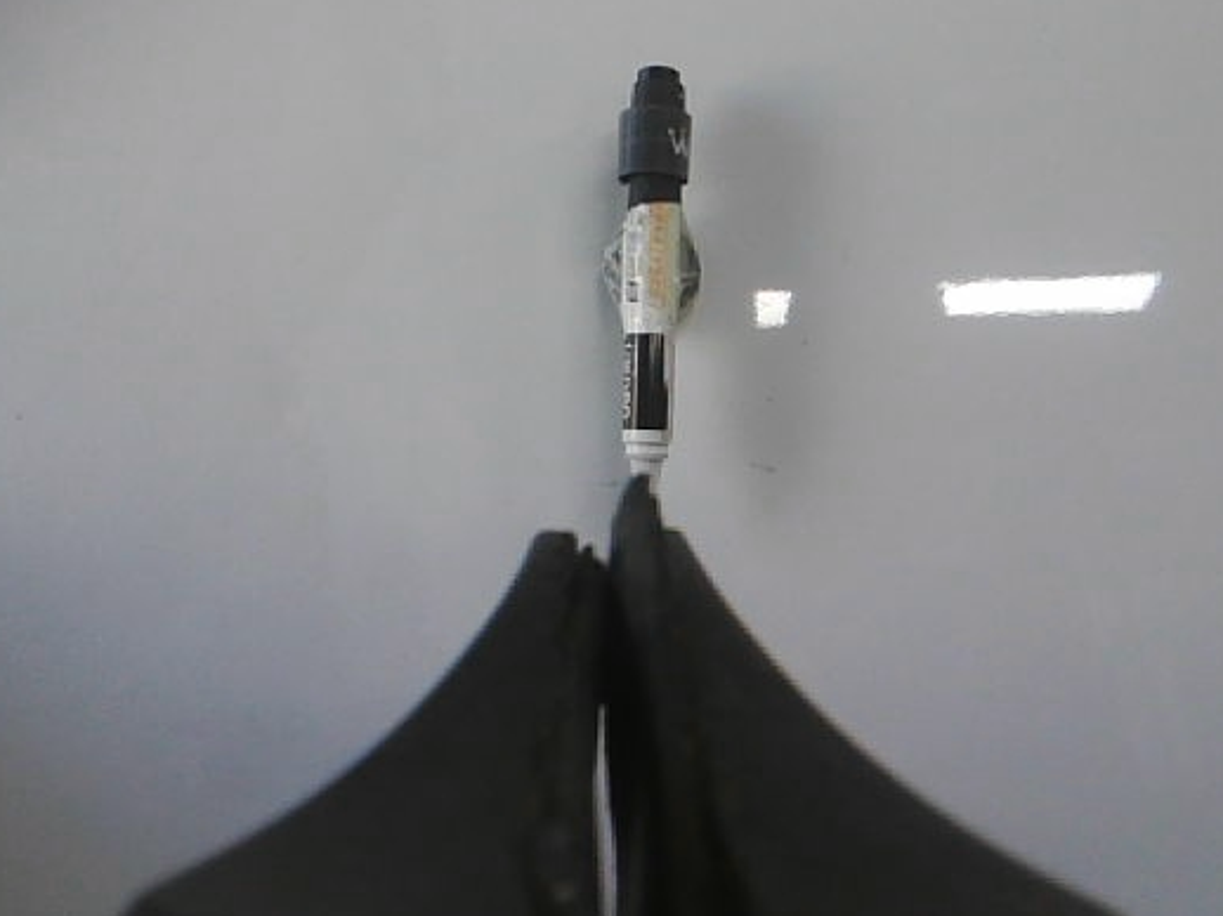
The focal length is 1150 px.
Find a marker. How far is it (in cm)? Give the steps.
Position in the image: (655, 123)
Endpoints: (656, 67), (656, 482)
Apparent size = 482 - 67 = 415 px
True size ≈ 12.4 cm
Distance from the camera = focal length * true size / apparent size = 1150 * 12.4 / 415 = 34.4 cm
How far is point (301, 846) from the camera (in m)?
0.063
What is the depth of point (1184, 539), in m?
0.348
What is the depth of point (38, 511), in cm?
36.8
